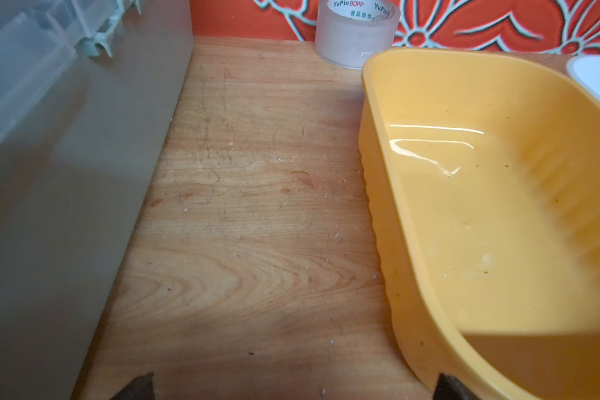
From the camera's view, to sweep the tape roll @ (355, 29) away from the gripper, do you sweep to the right?
=> yes
If this image were displayed normally, would the part of the yellow tray @ (498, 211) show up on the left or right half?
=> right
